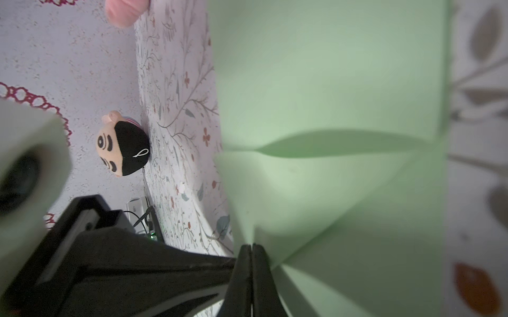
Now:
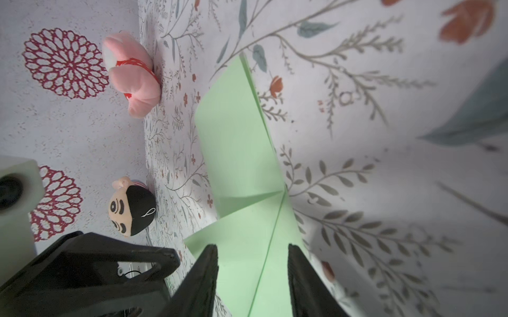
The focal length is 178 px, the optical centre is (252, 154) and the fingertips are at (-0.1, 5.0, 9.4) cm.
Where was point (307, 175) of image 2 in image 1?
[476, 42]
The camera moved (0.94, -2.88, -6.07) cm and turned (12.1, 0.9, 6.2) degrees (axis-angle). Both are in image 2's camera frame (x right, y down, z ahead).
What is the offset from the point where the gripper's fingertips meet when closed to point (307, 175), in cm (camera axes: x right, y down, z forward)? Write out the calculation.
Same point in image 1: (476, 42)
Lens distortion: small
Without the rotation = (476, 42) rotated by (-12.1, -0.9, -6.2) degrees = (436, 71)
Shift in x = 436 − 307 = 129 px
Pixels from centre = 436 − 252 = 184 px
Depth = (focal length × move right − pixels from centre × move ahead) / shift = (178 × 0.94 − 184 × (-6.07)) / 129 = (167.32 − (-1116.88)) / 129 = 1284.2 / 129 = 10.0 cm
Right of the camera = (x − centre x) × depth / focal length = (307 − 252) × 10.0 / 178 = 3.1 cm
Down from the camera = (y − centre y) × depth / focal length = (175 − 154) × 10.0 / 178 = 1.2 cm
From the fingertips = (right, down, depth) − fingertips = (3.1, 1.2, 10.0) − (-0.1, 5.0, 9.4) = (3.2, -3.8, 0.6) cm
If I closed now, would that point be between the fingertips? no
